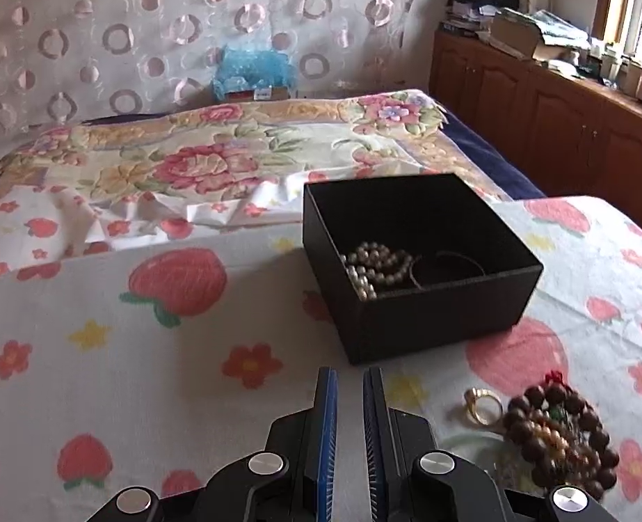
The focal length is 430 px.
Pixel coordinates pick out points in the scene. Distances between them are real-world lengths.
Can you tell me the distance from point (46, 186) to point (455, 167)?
42.14 inches

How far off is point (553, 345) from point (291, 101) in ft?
4.171

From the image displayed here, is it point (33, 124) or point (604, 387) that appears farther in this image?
point (33, 124)

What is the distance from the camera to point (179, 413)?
223 mm

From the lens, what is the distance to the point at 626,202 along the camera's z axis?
1191mm

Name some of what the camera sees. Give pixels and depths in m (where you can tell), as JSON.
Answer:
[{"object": "open black box", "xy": [442, 316], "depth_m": 0.243}, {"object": "gold ring", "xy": [484, 404]}]

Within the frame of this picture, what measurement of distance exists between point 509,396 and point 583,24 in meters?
2.099

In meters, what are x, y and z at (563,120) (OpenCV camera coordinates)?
(0.923, -0.552, 1.400)

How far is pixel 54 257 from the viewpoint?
722mm

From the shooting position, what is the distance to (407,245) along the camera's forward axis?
341 millimetres

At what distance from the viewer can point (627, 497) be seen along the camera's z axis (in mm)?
172

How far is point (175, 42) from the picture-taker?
1723 millimetres

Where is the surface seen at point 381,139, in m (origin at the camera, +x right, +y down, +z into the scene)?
(0.177, -0.363, 1.235)

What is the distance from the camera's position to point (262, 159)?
1.095 meters

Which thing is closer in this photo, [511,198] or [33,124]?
[511,198]

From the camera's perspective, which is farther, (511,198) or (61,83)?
(61,83)

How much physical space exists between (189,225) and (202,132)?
0.509 meters

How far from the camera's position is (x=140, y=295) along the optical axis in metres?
0.295
